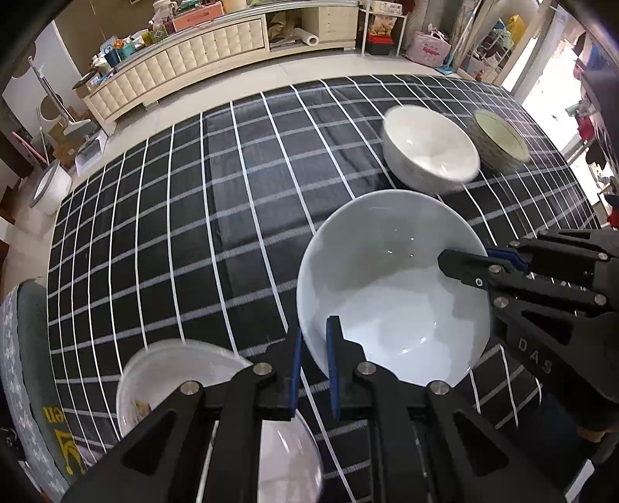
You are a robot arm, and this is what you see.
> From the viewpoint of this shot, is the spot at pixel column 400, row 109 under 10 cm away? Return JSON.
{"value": false}
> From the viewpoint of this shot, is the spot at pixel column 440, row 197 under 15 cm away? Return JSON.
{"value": false}
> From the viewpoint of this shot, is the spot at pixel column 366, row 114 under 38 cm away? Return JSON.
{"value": true}
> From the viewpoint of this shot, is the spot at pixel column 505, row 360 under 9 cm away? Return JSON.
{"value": false}
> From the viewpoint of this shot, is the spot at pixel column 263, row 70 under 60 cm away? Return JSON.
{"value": false}
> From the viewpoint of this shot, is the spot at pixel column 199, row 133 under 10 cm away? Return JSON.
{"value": false}
